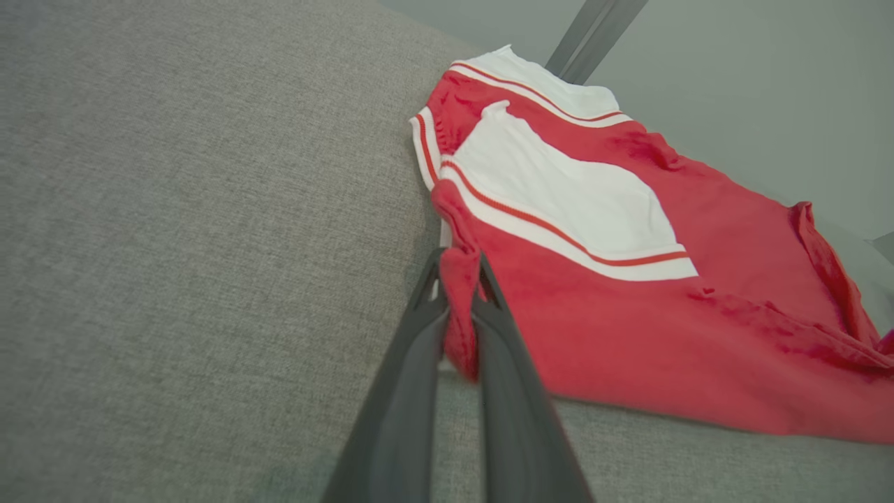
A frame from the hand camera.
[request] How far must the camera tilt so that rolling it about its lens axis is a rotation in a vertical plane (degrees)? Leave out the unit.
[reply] 57
